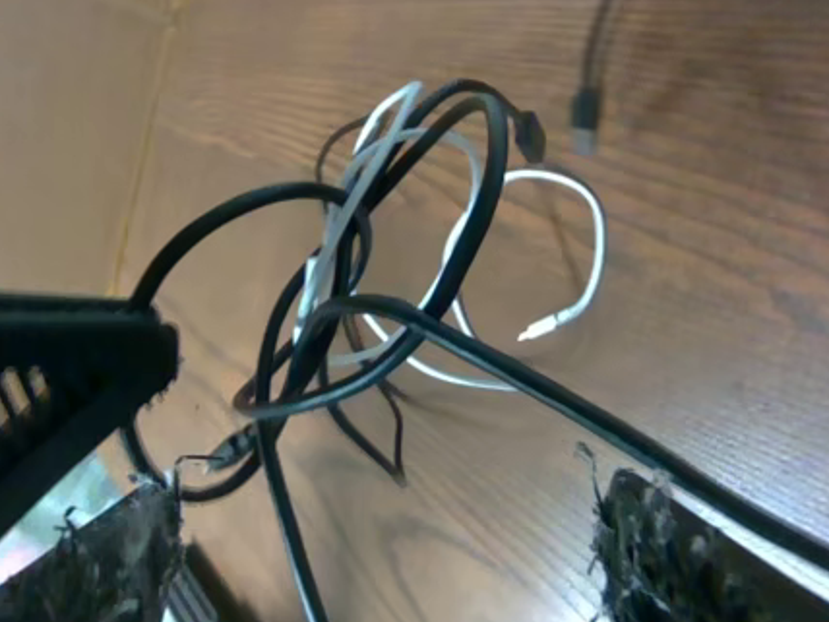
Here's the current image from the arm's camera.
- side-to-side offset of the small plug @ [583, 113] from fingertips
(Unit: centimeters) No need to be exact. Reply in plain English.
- To line the gripper up with the small plug @ [583, 113], it needs to move 12 cm right.
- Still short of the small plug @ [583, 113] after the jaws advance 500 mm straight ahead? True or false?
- False.
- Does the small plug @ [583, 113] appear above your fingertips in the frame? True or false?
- True.
